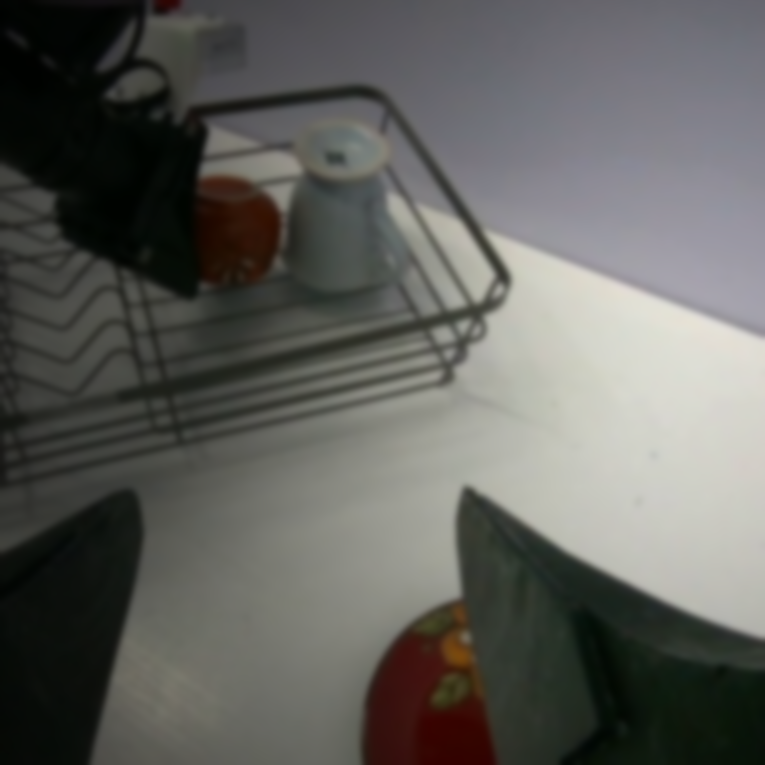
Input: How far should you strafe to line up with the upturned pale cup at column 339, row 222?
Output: 0.016 m to the right
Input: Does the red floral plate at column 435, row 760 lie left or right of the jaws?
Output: right
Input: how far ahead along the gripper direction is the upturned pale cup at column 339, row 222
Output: about 0.344 m
